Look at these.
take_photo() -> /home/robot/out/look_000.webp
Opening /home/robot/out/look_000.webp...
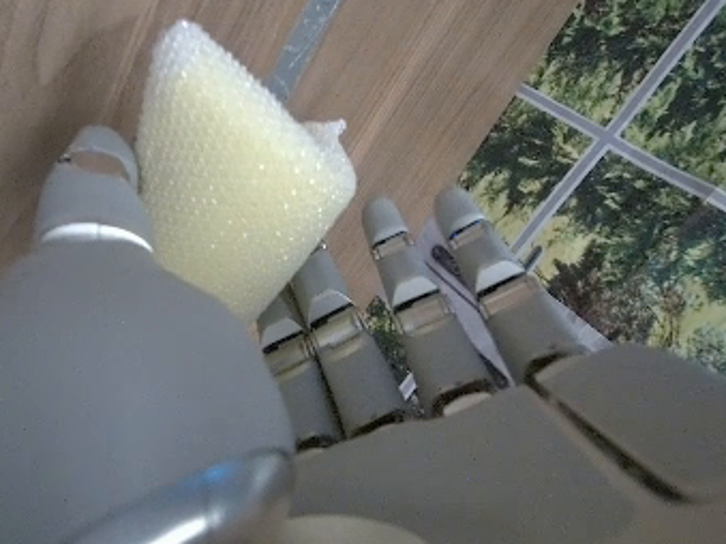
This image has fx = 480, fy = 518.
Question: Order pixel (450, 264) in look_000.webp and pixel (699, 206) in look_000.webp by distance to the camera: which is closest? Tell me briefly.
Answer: It looks like pixel (699, 206) in look_000.webp is nearer.

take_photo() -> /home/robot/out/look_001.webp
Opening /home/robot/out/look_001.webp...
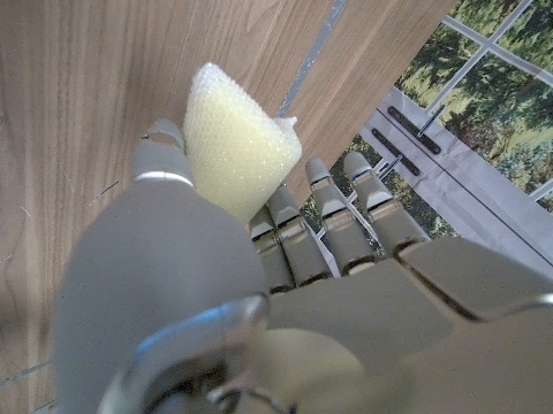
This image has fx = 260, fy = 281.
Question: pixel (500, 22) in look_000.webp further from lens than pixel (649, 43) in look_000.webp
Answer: No.

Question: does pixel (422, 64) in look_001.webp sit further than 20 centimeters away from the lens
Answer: Yes.

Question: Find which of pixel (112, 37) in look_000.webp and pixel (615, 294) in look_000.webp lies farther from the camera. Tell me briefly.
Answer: Pixel (615, 294) in look_000.webp is deeper.

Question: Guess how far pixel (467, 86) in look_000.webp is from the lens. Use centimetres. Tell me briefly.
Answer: Roughly 37 centimeters.

